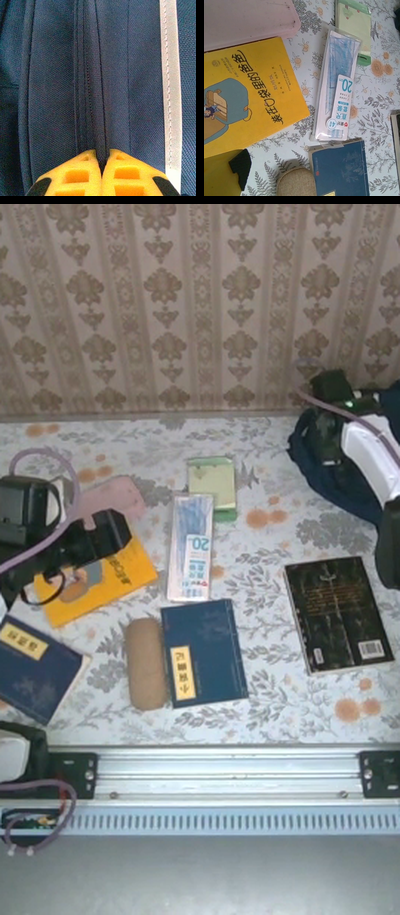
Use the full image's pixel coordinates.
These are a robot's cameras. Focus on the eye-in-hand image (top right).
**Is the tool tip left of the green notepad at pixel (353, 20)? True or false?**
True.

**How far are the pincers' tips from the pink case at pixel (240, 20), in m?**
Right now, the pink case at pixel (240, 20) is 0.239 metres from the gripper tips.

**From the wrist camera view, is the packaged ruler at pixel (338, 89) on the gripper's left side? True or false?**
False.

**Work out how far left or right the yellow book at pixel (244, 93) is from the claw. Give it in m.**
Taken left-right from the claw, the yellow book at pixel (244, 93) is located 0.120 metres to the left.

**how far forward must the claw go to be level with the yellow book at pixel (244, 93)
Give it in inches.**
Looking down the gripper's axis, the fingertips are behind the yellow book at pixel (244, 93) by 5.7 inches.

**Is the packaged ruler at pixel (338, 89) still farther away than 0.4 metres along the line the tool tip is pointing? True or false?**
False.

